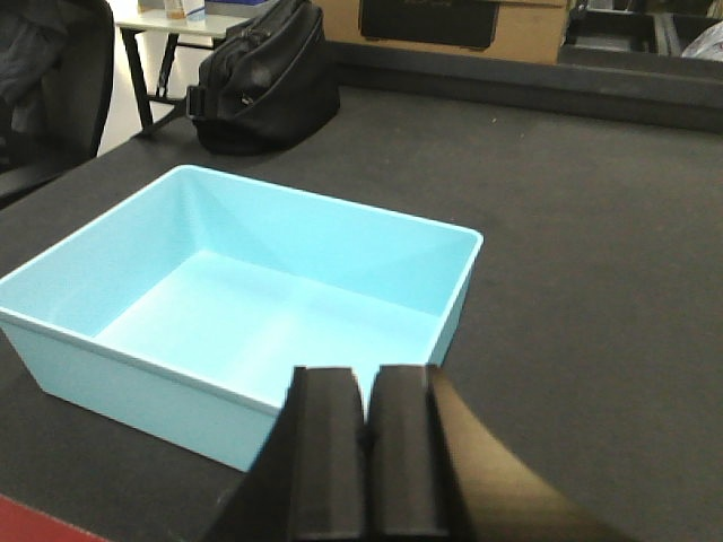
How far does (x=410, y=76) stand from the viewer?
1036 millimetres

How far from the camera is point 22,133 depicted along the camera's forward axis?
1311 millimetres

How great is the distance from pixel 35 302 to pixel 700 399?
0.542m

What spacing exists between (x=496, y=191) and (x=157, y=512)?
21.75 inches

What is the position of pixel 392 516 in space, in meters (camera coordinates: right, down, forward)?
(0.004, 0.036, 0.075)

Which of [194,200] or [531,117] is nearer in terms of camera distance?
[194,200]

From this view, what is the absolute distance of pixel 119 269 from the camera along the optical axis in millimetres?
519

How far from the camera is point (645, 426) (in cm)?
43.8

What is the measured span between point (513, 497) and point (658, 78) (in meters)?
0.984

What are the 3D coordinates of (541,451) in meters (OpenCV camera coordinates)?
(0.131, 0.149, 0.419)

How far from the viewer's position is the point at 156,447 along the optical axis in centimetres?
41.6

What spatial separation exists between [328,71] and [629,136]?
49.6 cm

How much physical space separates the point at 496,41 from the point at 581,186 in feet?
1.159

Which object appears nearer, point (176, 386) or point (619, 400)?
point (176, 386)

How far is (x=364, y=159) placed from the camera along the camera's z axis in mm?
826

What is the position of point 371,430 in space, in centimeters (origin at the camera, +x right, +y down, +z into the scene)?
(0.1, 2.9, 9.1)

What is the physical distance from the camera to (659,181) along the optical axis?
0.775 meters

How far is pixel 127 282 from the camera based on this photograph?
531mm

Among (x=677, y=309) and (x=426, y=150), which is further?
(x=426, y=150)

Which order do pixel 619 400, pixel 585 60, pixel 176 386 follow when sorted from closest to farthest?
pixel 176 386, pixel 619 400, pixel 585 60

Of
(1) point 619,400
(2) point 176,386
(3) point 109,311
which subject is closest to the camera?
(2) point 176,386

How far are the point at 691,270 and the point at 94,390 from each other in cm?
58.8

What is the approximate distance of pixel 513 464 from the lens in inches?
3.19
